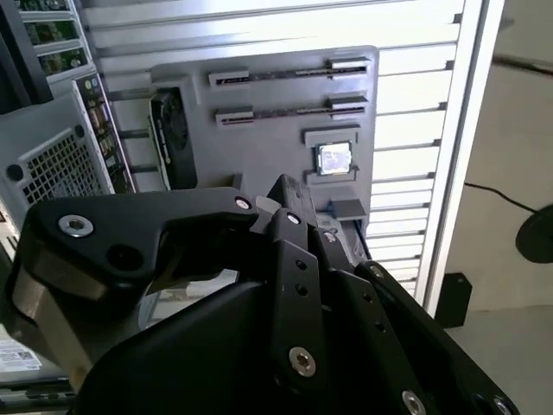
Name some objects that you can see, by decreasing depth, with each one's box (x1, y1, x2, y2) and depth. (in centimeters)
1. black round base: [516, 205, 553, 264], 142.1 cm
2. silver CPU chip: [317, 142, 353, 176], 35.4 cm
3. gray plastic tray: [151, 46, 378, 214], 34.1 cm
4. green circuit board: [38, 48, 87, 76], 25.6 cm
5. gray metal computer case: [0, 93, 113, 229], 24.2 cm
6. green circuit board: [25, 21, 79, 45], 23.8 cm

